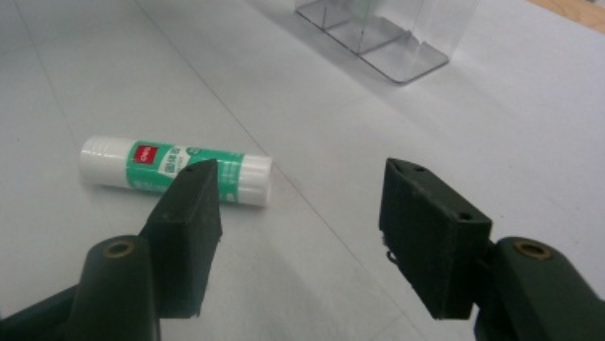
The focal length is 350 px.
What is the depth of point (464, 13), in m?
0.22
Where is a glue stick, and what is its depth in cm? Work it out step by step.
Pixel: (125, 162)
Edge pixels: (80, 157), (269, 182)
Span in pixels = sqrt((269 - 80)**2 + (182 - 157)**2) = 191 px
Actual span ~ 9.5 cm
Depth = focal length * actual span / span in pixels = 350 * 9.5 / 191 = 17.4 cm
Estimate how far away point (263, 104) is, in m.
0.23
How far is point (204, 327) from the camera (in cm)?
14.5
